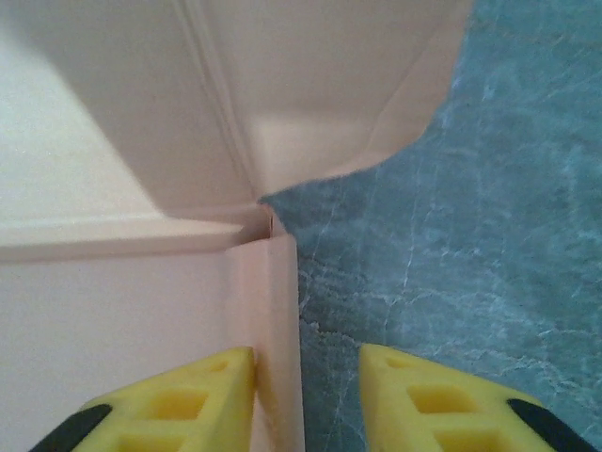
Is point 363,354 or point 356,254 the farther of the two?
point 356,254

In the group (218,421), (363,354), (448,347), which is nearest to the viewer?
(218,421)

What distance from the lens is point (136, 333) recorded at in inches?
5.12

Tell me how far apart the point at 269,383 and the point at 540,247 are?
101mm

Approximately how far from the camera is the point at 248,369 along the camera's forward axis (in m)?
0.080

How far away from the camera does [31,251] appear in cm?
13.4

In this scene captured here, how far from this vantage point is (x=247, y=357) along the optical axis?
0.273 ft

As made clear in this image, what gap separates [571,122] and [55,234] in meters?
0.191

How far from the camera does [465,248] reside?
0.127 m

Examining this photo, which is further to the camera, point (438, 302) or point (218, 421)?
point (438, 302)

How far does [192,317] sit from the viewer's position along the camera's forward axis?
0.130 metres

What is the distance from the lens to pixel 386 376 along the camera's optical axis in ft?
0.238

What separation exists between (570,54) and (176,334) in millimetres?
174

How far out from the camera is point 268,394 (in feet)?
0.303

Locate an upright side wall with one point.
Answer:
(274, 319)

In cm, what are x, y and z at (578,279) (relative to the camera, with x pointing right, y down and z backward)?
(9.3, 1.9, -12.4)

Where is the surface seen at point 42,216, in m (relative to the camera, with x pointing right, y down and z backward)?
(-0.097, -0.003, -0.135)

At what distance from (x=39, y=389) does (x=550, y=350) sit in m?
0.178
